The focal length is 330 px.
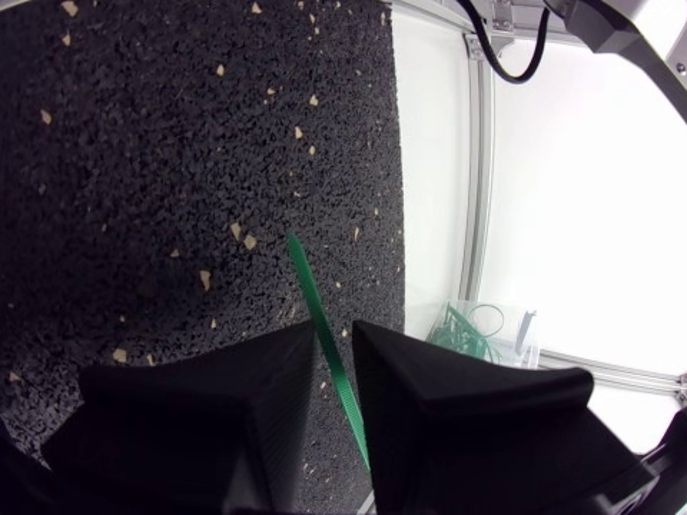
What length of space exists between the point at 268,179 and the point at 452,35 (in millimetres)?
385

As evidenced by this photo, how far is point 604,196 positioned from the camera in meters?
0.45

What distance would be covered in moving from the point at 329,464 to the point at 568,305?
0.63 m

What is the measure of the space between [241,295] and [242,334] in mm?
17

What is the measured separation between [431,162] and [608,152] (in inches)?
15.12

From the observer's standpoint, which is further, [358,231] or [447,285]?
[447,285]

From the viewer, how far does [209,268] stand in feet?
0.34

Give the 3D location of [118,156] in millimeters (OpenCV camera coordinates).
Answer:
(-59, -25, 67)

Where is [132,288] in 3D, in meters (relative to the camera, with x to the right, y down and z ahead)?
(-0.060, 0.010, 0.079)

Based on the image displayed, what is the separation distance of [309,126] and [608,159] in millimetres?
566

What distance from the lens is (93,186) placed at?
0.206ft

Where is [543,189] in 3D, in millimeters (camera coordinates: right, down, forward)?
(371, -122, 513)

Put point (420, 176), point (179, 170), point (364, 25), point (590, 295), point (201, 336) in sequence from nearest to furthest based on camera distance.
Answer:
point (179, 170) → point (201, 336) → point (364, 25) → point (420, 176) → point (590, 295)

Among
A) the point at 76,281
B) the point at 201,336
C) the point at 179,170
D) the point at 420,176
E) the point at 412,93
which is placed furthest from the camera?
the point at 420,176

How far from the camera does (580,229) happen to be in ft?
1.66

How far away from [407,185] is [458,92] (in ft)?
0.77

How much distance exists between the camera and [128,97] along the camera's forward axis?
63mm

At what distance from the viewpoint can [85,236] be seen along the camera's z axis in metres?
0.06

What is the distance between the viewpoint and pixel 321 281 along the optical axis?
0.545 feet

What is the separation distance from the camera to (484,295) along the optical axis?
0.71 m

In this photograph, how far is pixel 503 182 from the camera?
1.809 ft

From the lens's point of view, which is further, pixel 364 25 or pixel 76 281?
pixel 364 25
